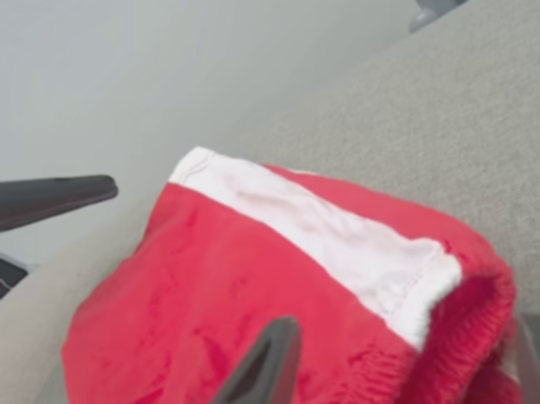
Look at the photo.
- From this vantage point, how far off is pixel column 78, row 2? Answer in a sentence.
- The depth is 715 mm.
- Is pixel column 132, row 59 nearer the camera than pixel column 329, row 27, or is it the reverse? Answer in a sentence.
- That would be pixel column 329, row 27.
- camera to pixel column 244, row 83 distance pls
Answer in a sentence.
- It's about 750 mm away.
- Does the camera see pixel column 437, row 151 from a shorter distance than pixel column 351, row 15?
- Yep.
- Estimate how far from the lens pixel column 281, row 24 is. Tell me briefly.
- Depth: 673 mm.
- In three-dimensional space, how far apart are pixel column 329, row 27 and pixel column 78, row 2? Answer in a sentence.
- The distance is about 298 mm.
